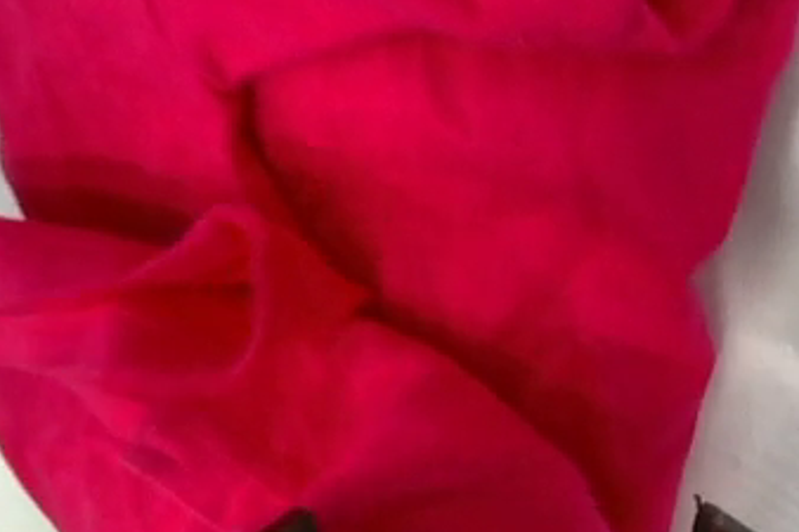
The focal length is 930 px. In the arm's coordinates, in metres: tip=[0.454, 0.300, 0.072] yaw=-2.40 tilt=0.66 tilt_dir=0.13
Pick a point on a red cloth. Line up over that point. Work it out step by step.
Red cloth: pixel (379, 95)
Going straight down, the gripper lands at: (638, 378)
Offset right in the image ≈ -0.050 m
Offset up in the image ≈ 0.052 m
Image right, in the arm's axes = (cos(yaw), sin(yaw)) = (cos(-2.40), sin(-2.40)) = (-0.737, -0.675)
Image up, in the arm's axes = (-sin(yaw), cos(yaw)) = (0.675, -0.737)
Move = offset right × image right + offset up × image up = -0.050 × (-0.737, -0.675) + 0.052 × (0.675, -0.737) = (0.072, -0.005) m
Target = tip + move = (0.454, 0.300) + (0.072, -0.005) = (0.526, 0.295) m
Distance to move = √(0.072² + (-0.005)²) = 0.072 m
Lined up to begin with (within 0.02 m)? 0.072 ≥ 0.02, so no
